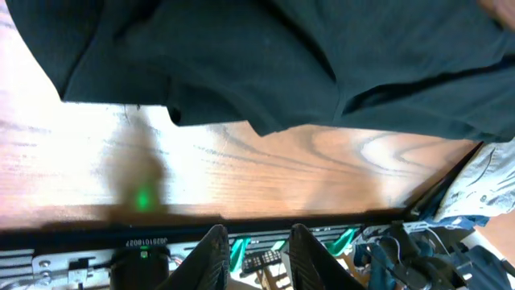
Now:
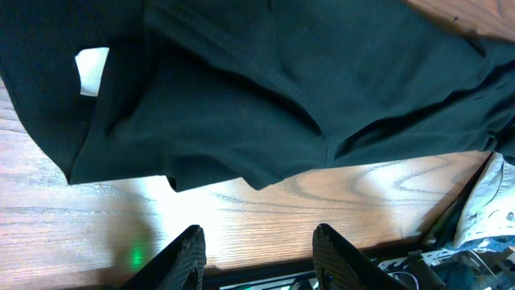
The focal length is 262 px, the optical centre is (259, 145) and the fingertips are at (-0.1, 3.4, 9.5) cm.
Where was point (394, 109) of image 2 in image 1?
[408, 73]
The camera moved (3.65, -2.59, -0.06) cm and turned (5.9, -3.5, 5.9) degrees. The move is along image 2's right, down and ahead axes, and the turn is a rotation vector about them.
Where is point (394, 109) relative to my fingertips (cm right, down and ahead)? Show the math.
Match in image 1: (408, 73)
Lens distortion: small
Without the rotation = (408, 73) rotated by (-5.9, 3.5, -5.9) degrees = (419, 83)
Parallax in y = 83 - 109 = -26 px
Pixels from centre = 83 - 145 = -62 px
Depth = (focal length * move down - pixels from centre * move ahead) / parallax = (262 * (-2.59) - (-62) * (-0.06)) / (-26) = (-678.58 - 3.72) / (-26) = -682.3 / (-26) = 26.2 cm
Right of the camera = (x - centre x) * depth / focal length = (394 - 259) * 26.2 / 262 = 13.5 cm
Down from the camera = (y - centre y) * depth / focal length = (109 - 145) * 26.2 / 262 = -3.6 cm
Offset = (right, down, depth) - fingertips = (13.5, -3.6, 26.2) - (-0.1, 3.4, 9.5) = (13.6, -7.0, 16.7) cm
If I closed now, would that point be between the fingertips? no
